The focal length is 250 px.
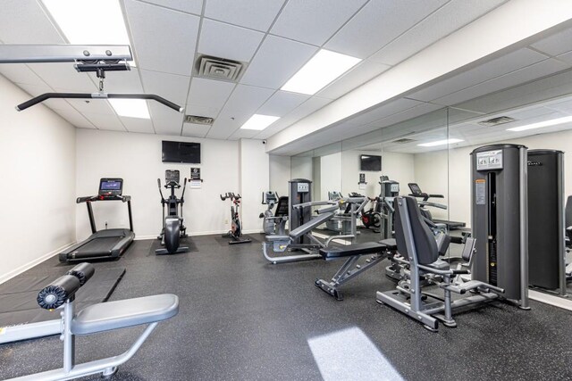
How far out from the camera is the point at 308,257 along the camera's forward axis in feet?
14.6

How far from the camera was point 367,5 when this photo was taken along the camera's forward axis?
204 cm

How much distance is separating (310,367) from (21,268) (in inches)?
177

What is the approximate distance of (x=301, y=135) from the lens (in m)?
5.33

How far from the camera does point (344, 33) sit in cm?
240

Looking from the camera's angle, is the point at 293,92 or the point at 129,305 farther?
the point at 293,92

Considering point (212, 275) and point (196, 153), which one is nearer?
point (212, 275)

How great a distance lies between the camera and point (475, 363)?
1.73m

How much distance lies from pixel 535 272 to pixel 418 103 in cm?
252

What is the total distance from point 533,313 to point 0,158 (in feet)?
20.9

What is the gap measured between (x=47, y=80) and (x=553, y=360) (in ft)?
19.5

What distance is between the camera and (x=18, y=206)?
141 inches

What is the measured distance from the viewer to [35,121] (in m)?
4.02

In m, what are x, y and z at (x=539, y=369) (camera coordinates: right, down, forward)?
(1.69, 1.20, 1.66)

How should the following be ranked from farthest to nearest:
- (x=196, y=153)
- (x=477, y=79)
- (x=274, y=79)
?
(x=196, y=153) → (x=274, y=79) → (x=477, y=79)

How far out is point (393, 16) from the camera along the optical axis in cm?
216

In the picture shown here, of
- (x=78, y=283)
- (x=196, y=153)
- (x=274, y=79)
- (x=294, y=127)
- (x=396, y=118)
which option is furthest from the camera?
(x=196, y=153)

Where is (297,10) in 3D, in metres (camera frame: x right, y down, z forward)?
(0.09, -1.53, 2.10)

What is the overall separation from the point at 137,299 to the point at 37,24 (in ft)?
8.59

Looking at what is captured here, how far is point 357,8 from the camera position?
2.07m

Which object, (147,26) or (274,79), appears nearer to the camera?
(147,26)

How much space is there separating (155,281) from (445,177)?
21.2 feet

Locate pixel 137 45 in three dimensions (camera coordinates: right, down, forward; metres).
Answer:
(-1.54, -1.51, 2.57)
